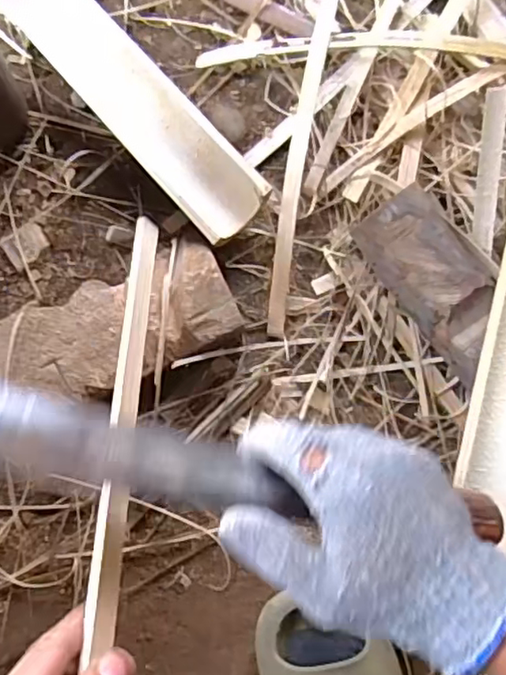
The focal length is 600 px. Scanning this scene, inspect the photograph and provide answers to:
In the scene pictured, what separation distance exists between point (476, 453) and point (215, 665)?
0.285 meters

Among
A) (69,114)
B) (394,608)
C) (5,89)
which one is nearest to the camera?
(394,608)

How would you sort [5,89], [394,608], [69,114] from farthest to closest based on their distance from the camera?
[69,114], [5,89], [394,608]

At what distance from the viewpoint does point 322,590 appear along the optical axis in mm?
309

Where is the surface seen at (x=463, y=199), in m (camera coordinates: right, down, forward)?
(0.197, -0.131, 0.577)

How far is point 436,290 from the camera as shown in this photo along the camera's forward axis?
0.524 meters

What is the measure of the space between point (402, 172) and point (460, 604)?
388 millimetres

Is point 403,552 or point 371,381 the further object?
point 371,381

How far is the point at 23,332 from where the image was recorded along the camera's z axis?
0.540 meters

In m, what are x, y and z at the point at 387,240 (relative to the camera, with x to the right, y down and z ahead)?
(0.115, -0.084, 0.527)

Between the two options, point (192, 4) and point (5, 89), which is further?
point (192, 4)

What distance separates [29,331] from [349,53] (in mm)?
409

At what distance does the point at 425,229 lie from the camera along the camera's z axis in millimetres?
515

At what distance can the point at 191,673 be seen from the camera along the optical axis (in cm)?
53.2

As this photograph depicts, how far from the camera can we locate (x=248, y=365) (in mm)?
571

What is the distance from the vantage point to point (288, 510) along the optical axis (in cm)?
33.5

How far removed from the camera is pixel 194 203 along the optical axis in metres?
0.575

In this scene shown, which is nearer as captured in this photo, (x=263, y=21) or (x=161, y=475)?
(x=161, y=475)

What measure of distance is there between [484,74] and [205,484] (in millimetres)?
470

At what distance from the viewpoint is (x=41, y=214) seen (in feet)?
1.939

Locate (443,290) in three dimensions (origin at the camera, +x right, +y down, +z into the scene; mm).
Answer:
(161, -41, 522)

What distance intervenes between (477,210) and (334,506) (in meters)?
0.348

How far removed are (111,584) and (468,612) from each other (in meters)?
0.179
